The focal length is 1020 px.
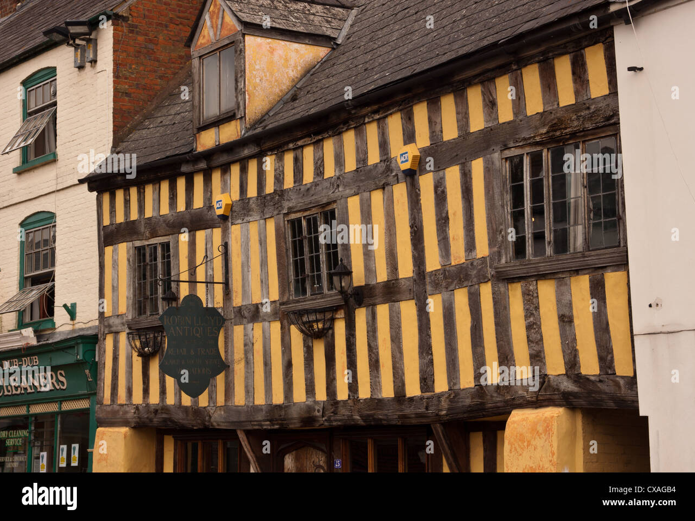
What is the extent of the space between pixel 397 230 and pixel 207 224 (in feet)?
11.0

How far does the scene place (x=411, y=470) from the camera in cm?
1144

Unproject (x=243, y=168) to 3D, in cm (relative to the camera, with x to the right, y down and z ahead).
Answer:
(-130, -116, 1283)

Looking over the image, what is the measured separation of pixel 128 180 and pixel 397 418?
579 centimetres

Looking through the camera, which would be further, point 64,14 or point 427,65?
point 64,14

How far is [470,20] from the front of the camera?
1106 cm

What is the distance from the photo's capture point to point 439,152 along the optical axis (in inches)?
409

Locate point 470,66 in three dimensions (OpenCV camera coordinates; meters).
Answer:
(1.20, -1.90, 10.01)

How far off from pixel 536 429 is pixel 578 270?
1.46m

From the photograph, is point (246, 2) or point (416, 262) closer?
point (416, 262)

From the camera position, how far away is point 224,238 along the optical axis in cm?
1299

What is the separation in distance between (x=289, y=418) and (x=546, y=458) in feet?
12.5

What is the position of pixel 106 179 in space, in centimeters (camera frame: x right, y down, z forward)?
(-344, -116, 1457)

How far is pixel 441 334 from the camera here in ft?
33.7

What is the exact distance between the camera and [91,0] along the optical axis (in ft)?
58.1

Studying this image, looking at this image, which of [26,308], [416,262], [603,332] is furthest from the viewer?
[26,308]

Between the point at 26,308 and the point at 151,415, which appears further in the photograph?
the point at 26,308

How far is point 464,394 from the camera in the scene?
9.98 meters

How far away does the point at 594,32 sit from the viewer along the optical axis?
8942 mm

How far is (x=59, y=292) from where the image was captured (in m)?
16.2

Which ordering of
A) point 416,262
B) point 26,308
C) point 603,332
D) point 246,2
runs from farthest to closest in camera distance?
point 26,308 > point 246,2 > point 416,262 > point 603,332

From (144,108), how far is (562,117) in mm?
8692

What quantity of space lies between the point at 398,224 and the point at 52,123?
8.52 m
